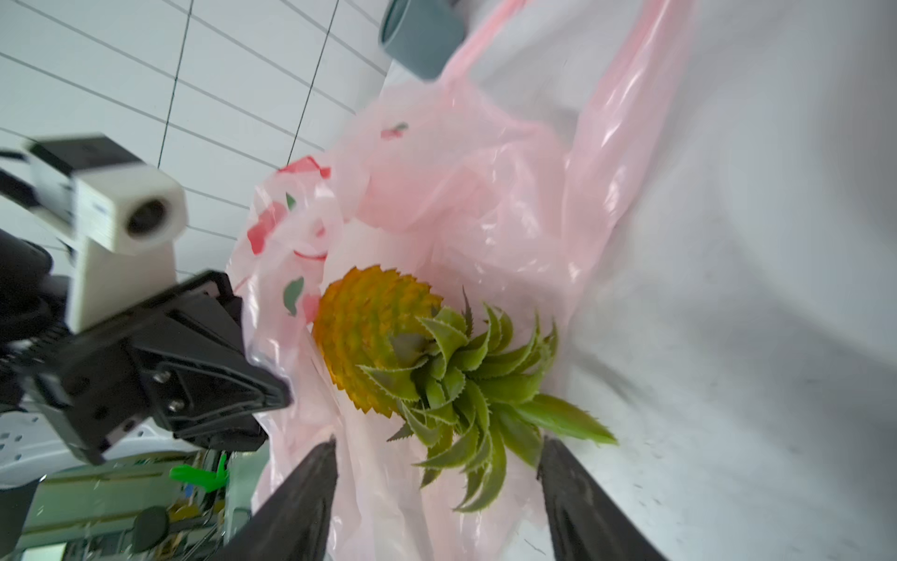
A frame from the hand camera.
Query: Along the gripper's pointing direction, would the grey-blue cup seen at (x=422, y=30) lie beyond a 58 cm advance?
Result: no
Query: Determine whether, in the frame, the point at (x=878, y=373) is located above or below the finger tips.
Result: In the frame, the point at (x=878, y=373) is above the finger tips.
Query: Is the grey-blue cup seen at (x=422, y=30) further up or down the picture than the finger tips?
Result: The grey-blue cup seen at (x=422, y=30) is further up in the picture.
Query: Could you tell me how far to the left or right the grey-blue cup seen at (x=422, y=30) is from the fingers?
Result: 1.7 cm to the left, more or less.
